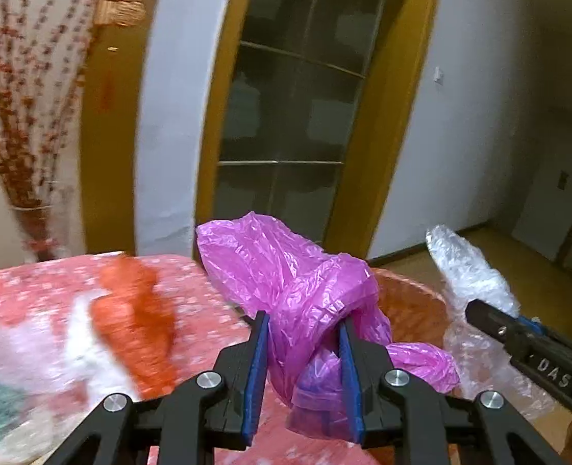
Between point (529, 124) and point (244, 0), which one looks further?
point (529, 124)

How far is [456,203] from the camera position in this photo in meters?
2.356

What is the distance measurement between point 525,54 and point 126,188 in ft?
11.551

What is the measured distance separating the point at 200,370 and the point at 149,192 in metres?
0.712

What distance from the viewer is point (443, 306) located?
40.7 cm

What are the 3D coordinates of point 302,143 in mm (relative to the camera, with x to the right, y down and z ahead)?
(76, -431, 1487)

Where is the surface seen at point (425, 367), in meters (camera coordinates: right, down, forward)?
(0.056, 0.055, 0.111)

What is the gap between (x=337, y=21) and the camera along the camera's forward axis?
1.237m

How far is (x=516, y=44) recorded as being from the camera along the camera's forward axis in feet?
6.206

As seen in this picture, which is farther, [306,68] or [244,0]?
[306,68]

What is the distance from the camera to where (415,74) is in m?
1.278

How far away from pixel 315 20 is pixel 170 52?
0.803 m

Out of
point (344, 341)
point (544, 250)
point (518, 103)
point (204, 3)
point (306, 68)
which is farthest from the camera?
point (544, 250)

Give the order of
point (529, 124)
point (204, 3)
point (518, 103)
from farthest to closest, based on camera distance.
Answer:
point (529, 124)
point (518, 103)
point (204, 3)

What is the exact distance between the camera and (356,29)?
131.4 cm

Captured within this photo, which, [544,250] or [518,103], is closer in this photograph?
[518,103]

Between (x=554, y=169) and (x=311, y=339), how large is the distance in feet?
16.739

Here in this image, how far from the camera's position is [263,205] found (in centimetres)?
152.5

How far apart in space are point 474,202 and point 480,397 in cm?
316.2

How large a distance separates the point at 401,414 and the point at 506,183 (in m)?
4.193

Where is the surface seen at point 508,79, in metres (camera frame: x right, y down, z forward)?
(1.947, -1.385, 2.037)

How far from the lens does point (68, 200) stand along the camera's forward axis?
46.0 centimetres

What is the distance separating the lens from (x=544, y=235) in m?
3.344
